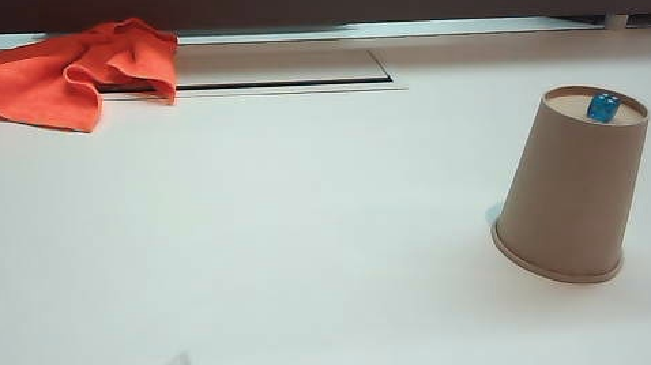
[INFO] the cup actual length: 11cm
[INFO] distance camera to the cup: 33cm
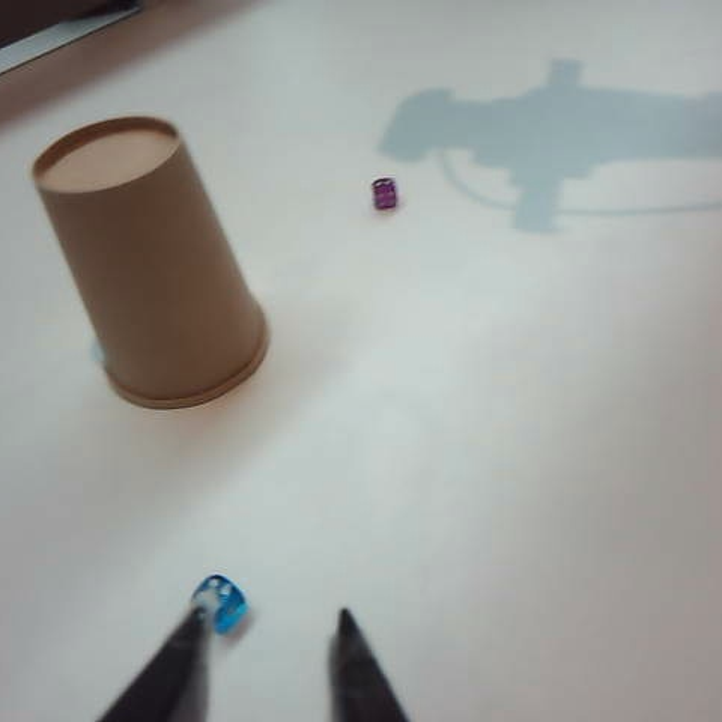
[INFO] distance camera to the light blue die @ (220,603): 20cm
